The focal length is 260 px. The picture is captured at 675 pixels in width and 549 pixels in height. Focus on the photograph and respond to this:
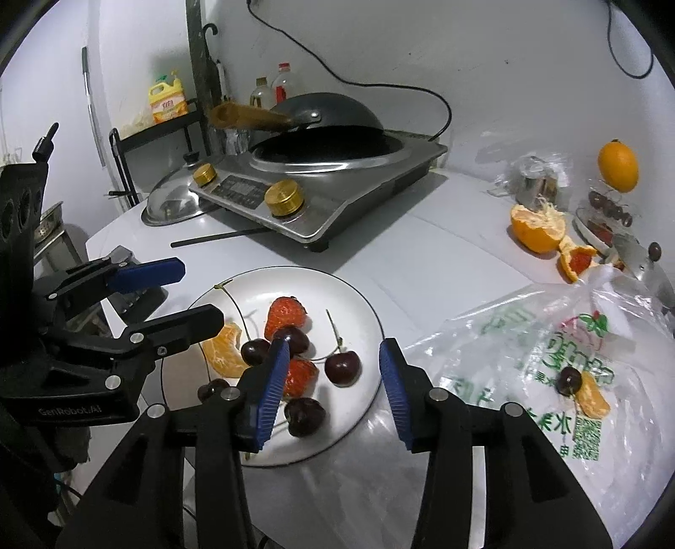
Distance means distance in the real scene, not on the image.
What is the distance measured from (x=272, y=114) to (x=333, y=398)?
1.059 feet

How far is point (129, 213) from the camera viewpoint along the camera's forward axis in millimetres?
543

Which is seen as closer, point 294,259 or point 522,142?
point 294,259

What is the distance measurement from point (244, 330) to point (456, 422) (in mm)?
207

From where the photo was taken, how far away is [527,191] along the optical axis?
38.2 cm

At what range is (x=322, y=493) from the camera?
0.13 meters

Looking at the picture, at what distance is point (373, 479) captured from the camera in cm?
13.4

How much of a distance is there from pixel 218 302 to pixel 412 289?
7.90 inches

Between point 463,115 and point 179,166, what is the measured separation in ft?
3.70

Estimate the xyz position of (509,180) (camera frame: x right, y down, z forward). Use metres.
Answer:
(0.357, -0.194, 0.414)

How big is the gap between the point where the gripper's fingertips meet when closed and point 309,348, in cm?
9.1

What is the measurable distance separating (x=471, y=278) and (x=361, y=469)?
23.5 cm

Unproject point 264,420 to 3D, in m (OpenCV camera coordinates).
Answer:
(-0.023, 0.047, 0.072)

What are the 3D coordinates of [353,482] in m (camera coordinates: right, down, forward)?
(0.013, 0.138, 0.134)

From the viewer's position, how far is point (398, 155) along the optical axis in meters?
0.35

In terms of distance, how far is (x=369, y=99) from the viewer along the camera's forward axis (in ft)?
1.80

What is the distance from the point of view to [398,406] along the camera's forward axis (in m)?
0.08

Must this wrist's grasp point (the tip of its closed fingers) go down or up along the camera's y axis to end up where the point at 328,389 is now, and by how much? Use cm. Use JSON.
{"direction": "down", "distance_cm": 4.9}

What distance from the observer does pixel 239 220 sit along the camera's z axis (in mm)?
408

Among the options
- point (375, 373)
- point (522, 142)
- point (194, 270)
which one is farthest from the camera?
point (522, 142)

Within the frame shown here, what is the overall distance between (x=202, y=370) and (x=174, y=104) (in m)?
0.99

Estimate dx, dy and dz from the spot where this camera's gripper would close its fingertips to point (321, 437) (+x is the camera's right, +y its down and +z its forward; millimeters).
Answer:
(-9, 65, 12)

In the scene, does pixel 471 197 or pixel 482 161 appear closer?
pixel 471 197

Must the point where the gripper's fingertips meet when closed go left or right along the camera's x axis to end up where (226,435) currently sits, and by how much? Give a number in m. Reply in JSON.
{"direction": "left", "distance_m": 0.031}

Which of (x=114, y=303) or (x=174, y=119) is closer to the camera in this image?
(x=114, y=303)

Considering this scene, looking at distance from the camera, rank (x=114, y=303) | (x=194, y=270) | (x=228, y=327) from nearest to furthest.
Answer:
(x=228, y=327) → (x=114, y=303) → (x=194, y=270)

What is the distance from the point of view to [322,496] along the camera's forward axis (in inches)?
5.00
